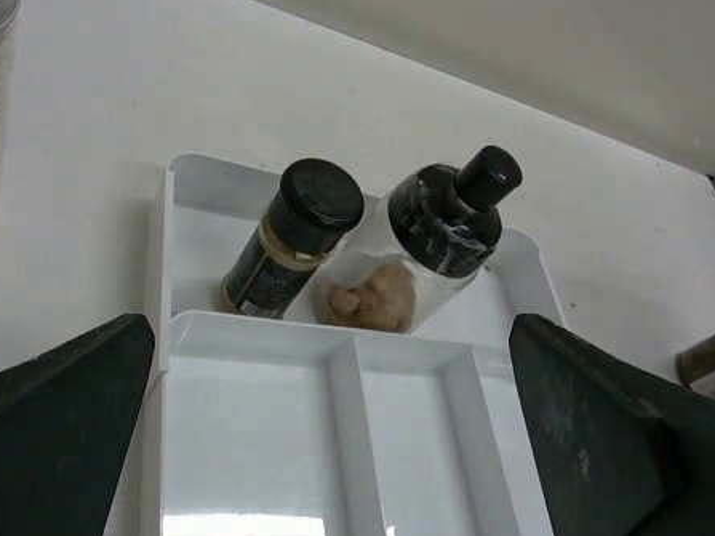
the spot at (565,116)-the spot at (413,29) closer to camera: The spot at (413,29)
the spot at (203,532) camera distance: 27.7 cm
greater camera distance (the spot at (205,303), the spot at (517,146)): The spot at (517,146)
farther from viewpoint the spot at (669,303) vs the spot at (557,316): The spot at (669,303)
